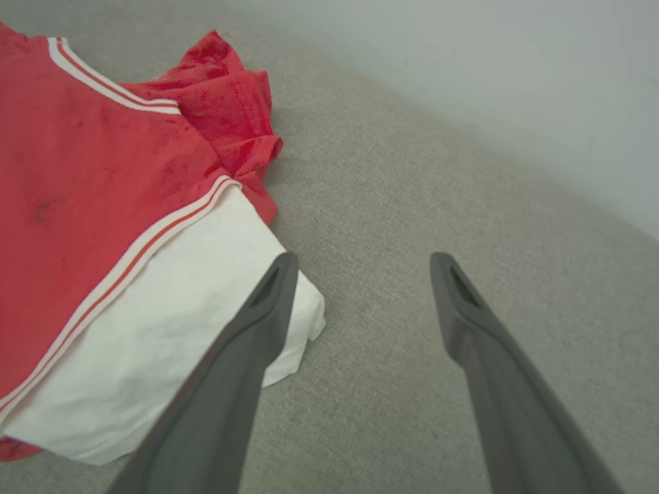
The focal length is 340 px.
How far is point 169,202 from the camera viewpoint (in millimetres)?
200

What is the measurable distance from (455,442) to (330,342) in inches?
3.75

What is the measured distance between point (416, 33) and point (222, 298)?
16.81 inches

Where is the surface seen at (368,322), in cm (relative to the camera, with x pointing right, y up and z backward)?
(2.6, -4.9, -21.6)

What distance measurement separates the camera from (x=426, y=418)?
0.195m

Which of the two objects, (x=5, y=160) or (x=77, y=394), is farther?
(x=5, y=160)

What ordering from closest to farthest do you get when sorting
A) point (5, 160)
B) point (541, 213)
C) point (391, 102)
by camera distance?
point (5, 160)
point (541, 213)
point (391, 102)

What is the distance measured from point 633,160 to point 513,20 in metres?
0.235

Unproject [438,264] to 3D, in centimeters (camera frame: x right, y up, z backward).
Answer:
(3.2, -0.5, -9.7)

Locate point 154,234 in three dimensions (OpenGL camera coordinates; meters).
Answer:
(-0.094, 0.007, -0.190)

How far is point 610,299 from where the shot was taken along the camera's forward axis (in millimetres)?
254

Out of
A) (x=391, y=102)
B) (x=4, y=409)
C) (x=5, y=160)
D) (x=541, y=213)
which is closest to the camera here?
(x=4, y=409)

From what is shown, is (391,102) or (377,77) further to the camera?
(377,77)

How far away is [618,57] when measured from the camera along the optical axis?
12.60 inches

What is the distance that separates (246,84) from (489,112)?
35.1 cm

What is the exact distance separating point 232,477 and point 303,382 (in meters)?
0.138

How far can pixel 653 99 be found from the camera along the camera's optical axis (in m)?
0.325

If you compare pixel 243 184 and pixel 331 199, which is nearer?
pixel 243 184

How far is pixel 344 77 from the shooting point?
350mm

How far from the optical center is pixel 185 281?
0.593ft

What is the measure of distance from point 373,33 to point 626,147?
363 mm

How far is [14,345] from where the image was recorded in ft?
0.533

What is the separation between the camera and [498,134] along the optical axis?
0.460 meters
